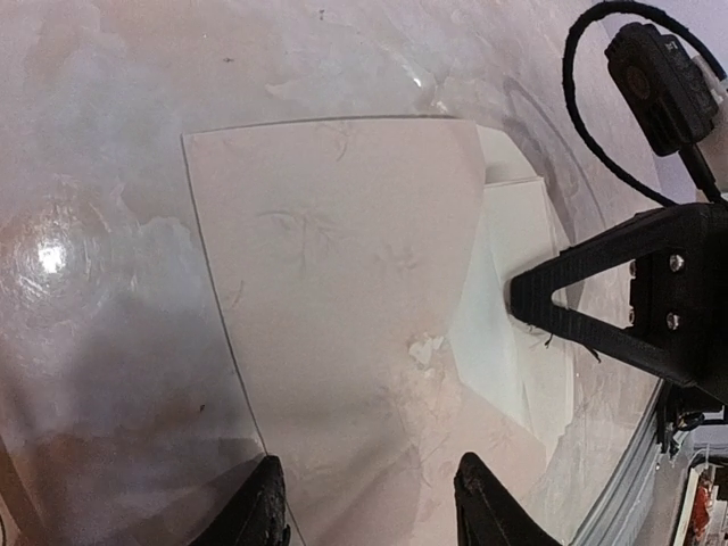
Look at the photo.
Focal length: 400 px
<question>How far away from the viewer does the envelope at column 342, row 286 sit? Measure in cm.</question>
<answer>11.5 cm</answer>
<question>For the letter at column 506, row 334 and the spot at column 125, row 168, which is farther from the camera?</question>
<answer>the letter at column 506, row 334</answer>
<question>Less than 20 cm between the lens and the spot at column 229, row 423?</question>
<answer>yes</answer>
